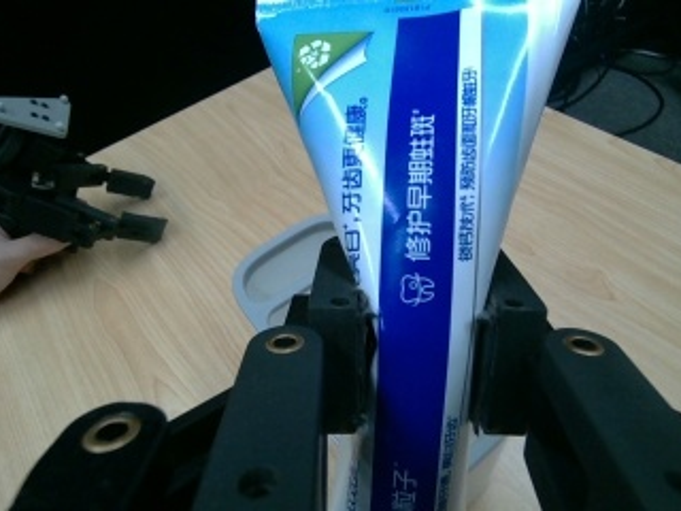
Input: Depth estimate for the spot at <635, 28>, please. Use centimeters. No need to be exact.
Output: Roughly 157 cm
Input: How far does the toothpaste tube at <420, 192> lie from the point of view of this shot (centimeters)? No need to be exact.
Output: Roughly 8 cm
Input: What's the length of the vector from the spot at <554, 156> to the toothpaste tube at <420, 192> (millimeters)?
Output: Roughly 410 mm
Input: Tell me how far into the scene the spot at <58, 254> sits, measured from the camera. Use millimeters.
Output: Roughly 444 mm
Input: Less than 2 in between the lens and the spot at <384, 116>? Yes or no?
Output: No
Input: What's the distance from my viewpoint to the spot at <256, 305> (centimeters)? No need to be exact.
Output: Roughly 23 cm
